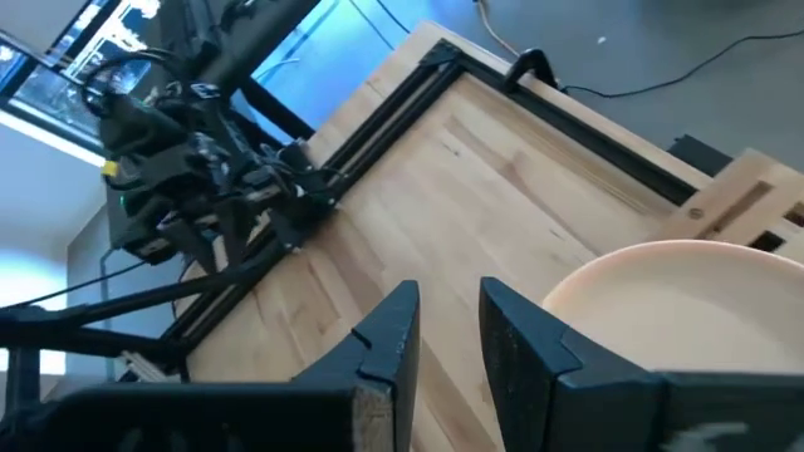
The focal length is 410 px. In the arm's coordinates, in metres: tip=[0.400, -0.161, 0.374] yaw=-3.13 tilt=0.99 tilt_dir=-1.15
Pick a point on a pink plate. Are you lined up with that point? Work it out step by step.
Pink plate: at (679, 313)
Spot straight below the gripper: (621, 412)
Error right in the picture ≈ 0.062 m
Error up in the picture ≈ 0.038 m
Picture right, in the arm's axes = (cos(yaw), sin(yaw)) = (cos(-3.13), sin(-3.13)) = (-1.000, -0.012)
Picture up, in the arm's axes = (-sin(yaw), cos(yaw)) = (0.012, -1.000)
Move = error right × picture right + error up × picture up = 0.062 × (-1.000, -0.012) + 0.038 × (0.012, -1.000) = (-0.062, -0.039) m
Target = tip + move = (0.400, -0.161) + (-0.062, -0.039) = (0.338, -0.200) m
Distance to move = √((-0.062)² + (-0.039)²) = 0.073 m
Lined up (within 0.02 m)? 0.073 ≥ 0.02, so no
